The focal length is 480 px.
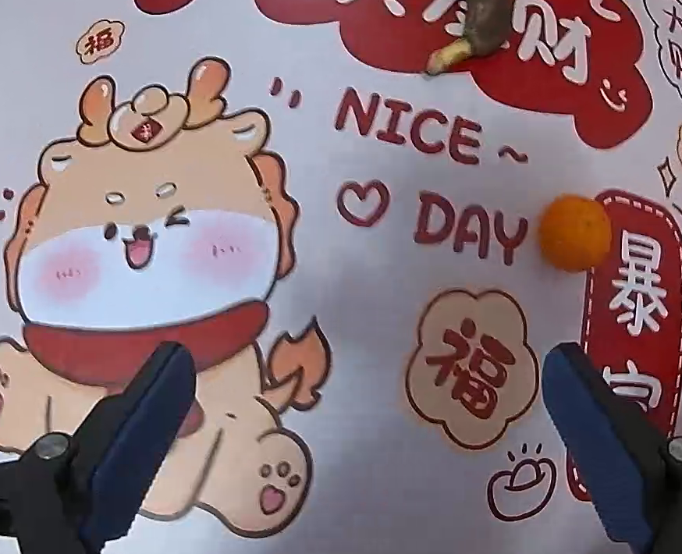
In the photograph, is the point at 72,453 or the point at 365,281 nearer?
the point at 72,453

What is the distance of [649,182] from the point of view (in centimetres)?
29.6

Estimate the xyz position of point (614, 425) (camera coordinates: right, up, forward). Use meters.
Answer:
(0.052, -0.030, 0.079)

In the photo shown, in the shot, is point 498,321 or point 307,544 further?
point 498,321

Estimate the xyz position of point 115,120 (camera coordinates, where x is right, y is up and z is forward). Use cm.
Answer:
(-14.2, 9.3, 26.4)

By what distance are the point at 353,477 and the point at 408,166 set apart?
0.590ft

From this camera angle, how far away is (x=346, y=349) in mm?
255

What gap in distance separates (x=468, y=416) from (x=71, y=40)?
35.7cm

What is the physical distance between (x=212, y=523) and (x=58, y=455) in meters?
0.19

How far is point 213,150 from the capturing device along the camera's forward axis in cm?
26.7

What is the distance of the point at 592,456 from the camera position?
0.08 m

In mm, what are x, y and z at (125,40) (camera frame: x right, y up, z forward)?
(-150, 156, 275)

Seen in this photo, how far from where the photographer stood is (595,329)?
10.66 inches

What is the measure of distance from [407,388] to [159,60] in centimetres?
25.4

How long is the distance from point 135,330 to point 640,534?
24.4cm

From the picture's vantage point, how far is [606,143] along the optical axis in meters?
0.30

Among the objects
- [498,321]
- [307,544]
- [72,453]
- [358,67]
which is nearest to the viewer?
[72,453]

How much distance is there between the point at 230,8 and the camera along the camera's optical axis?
0.941 feet

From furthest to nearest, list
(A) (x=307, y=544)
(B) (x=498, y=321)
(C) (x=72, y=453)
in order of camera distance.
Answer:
(B) (x=498, y=321) > (A) (x=307, y=544) > (C) (x=72, y=453)

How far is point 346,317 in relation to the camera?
258 millimetres

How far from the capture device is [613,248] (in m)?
0.28

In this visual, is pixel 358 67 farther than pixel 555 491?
Yes

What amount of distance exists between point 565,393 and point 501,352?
0.17m
